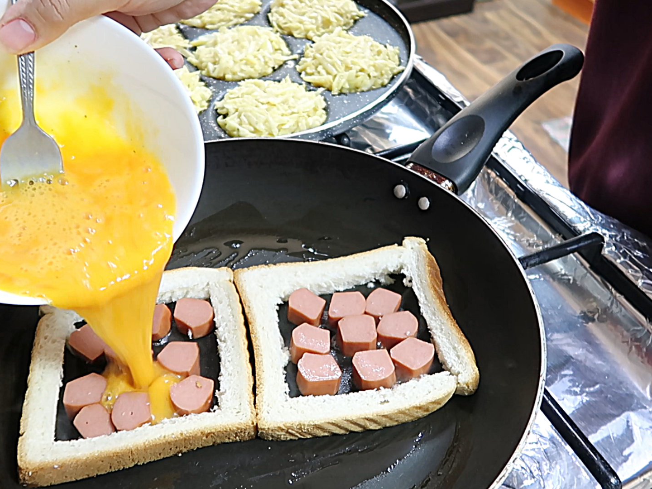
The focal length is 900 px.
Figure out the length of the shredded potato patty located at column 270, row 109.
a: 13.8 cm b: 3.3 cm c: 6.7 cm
c
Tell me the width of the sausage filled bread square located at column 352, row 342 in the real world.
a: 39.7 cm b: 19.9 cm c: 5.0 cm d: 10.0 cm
d
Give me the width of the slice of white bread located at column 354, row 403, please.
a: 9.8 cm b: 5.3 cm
a
